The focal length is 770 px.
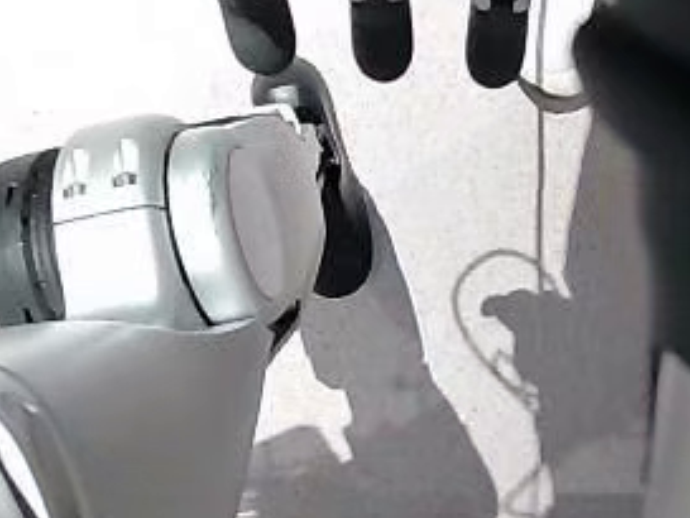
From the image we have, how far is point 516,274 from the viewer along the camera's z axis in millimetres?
689

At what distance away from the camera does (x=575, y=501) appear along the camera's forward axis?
2.331 feet

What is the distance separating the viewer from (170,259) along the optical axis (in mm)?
256

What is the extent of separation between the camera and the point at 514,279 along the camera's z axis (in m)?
0.689

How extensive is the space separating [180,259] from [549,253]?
48.8 centimetres

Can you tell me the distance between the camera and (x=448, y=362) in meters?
0.699

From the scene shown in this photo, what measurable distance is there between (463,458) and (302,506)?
6.16 inches

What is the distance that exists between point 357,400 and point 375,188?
0.194m

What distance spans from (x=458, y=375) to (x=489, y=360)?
1.23 inches

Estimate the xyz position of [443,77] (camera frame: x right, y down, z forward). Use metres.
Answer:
(0.085, -0.158, 0.672)

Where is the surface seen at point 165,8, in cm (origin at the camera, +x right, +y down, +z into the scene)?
(-13.8, -19.5, 63.5)

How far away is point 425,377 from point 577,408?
146 mm

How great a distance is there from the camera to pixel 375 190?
0.684 metres

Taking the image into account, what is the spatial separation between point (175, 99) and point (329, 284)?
0.193 m

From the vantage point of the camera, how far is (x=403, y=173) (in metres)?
0.682

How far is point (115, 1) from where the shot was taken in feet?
2.092

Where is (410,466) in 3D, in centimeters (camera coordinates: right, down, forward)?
(6.0, 19.3, 71.0)

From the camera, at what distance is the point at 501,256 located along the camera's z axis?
0.687 meters
